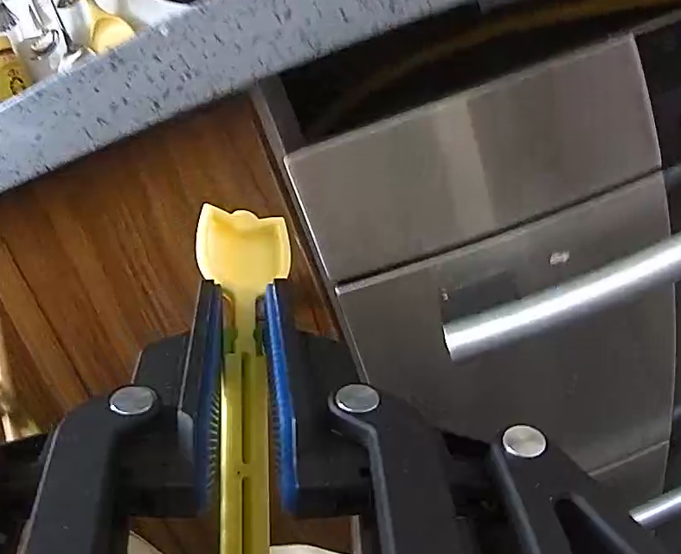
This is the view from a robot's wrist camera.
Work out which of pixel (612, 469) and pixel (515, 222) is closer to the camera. Pixel (515, 222)
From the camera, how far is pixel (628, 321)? 29.6 cm
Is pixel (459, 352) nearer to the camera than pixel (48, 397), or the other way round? Pixel (459, 352)
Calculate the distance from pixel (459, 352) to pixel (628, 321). 12.9 cm
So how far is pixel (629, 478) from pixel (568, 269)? 20.7 cm
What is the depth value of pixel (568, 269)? 28.3 cm
